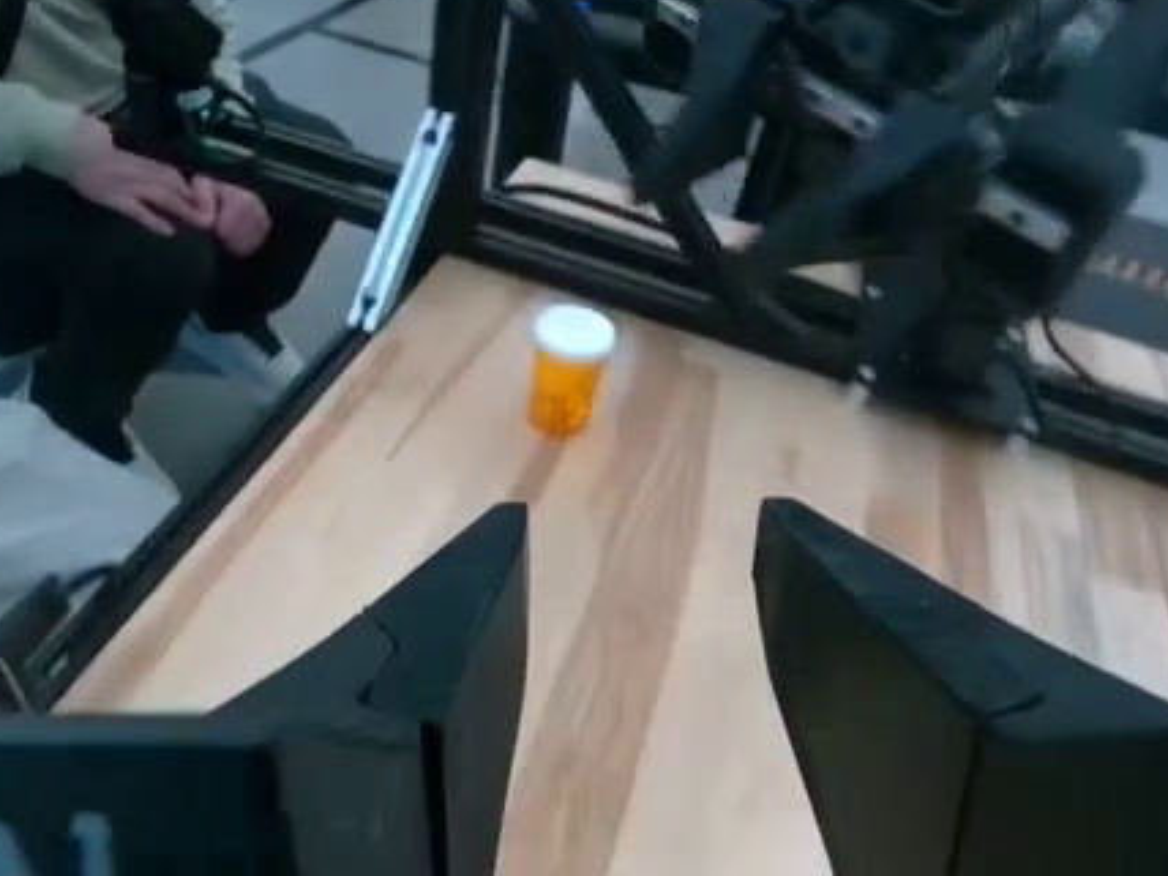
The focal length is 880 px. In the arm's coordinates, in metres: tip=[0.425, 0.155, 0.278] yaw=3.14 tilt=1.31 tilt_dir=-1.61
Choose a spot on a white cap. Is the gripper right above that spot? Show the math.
White cap: pixel (577, 331)
Where the gripper would land: below the picture
Offset right in the picture ≈ 0.024 m
Offset up in the picture ≈ 0.342 m
Picture right, in the arm's axes = (cos(yaw), sin(yaw)) = (cos(3.14), sin(3.14)) = (-1.000, 0.002)
Picture up, in the arm's axes = (-sin(yaw), cos(yaw)) = (-0.002, -1.000)
Move = offset right * picture right + offset up * picture up = 0.024 * (-1.000, 0.002) + 0.342 * (-0.002, -1.000) = (-0.025, -0.342) m
Target = tip + move = (0.425, 0.155) + (-0.025, -0.342) = (0.400, -0.187) m
Distance to move = sqrt((-0.025)^2 + (-0.342)^2) = 0.343 m
Lined up (within 0.02 m)? 0.343 >= 0.02, so no
